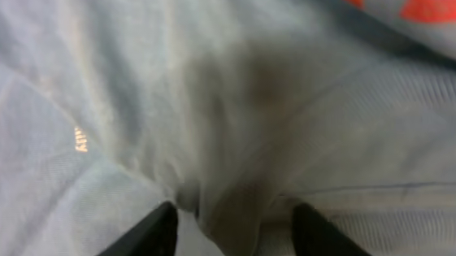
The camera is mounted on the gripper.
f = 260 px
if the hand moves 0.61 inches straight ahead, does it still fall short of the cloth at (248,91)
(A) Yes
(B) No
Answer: (A) Yes
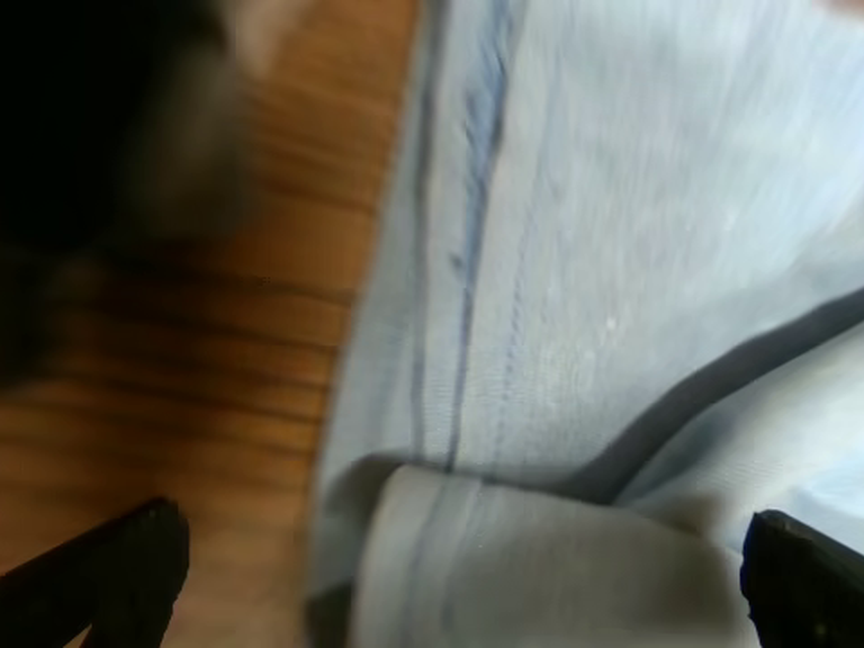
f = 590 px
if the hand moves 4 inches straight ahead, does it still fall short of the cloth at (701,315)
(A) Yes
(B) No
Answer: (B) No
